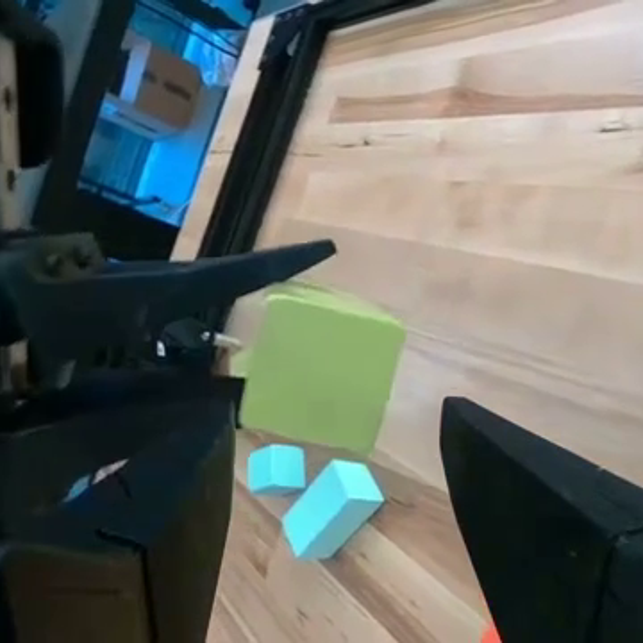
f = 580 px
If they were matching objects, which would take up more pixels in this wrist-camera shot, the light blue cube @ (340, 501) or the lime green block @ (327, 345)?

the lime green block

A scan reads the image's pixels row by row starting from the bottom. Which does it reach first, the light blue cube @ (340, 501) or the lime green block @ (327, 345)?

the light blue cube

